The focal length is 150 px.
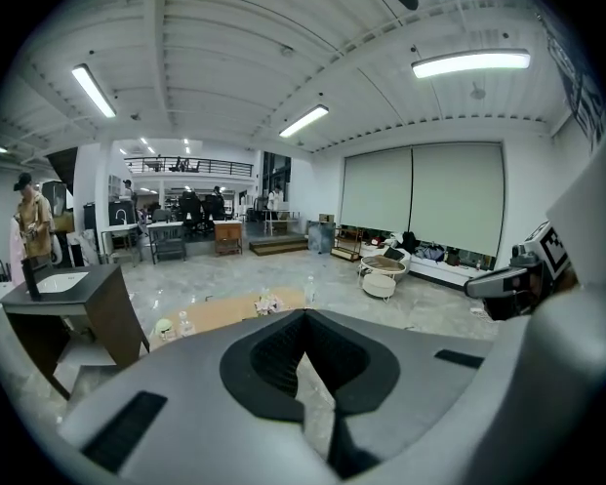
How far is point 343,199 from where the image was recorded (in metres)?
3.784

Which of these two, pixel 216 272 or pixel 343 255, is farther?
pixel 343 255

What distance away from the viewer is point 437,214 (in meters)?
2.190

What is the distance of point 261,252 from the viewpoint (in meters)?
3.303

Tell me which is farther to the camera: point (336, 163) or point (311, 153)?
point (311, 153)

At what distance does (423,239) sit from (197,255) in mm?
4853

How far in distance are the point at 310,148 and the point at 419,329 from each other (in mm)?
4597

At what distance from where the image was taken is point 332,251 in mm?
3595

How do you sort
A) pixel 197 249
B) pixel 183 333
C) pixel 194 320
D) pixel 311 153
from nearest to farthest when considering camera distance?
pixel 183 333 < pixel 194 320 < pixel 197 249 < pixel 311 153

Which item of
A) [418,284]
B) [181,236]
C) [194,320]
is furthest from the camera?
[181,236]

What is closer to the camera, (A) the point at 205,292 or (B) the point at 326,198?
(A) the point at 205,292

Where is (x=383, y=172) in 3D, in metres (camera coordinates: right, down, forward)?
(1.801, -1.577, 2.877)

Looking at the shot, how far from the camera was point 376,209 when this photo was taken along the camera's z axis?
315.6cm

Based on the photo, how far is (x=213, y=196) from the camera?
3484 mm

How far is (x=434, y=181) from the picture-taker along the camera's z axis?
2122 millimetres

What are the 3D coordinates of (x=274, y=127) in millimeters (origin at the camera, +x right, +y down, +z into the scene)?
(-600, -2446, 2608)

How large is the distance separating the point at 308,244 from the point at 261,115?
10.425ft

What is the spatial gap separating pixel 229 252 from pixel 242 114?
296.7 cm

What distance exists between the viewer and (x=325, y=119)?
2.334 meters

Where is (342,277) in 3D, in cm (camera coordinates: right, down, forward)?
(65.7, 59.5, 240.4)

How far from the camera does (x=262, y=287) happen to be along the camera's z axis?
197.1cm

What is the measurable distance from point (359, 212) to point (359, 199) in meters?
0.317

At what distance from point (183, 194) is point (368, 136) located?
4.494 meters
